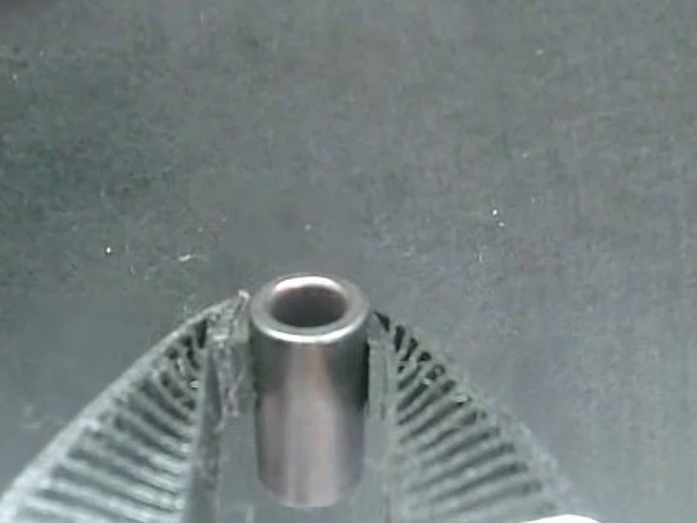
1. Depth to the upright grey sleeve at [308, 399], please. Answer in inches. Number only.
4.8
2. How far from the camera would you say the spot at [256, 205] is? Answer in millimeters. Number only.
222
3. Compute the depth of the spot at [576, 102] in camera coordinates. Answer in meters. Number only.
0.231
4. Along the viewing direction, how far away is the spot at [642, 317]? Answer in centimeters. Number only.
23.5
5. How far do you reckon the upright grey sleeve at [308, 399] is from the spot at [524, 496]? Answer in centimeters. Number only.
4.1
